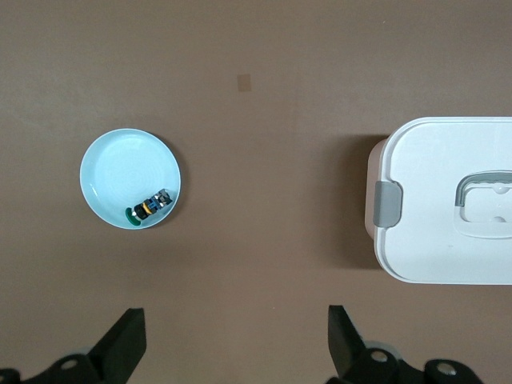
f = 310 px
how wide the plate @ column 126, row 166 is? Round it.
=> 19 centimeters.
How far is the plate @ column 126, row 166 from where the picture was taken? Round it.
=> 58 centimeters.
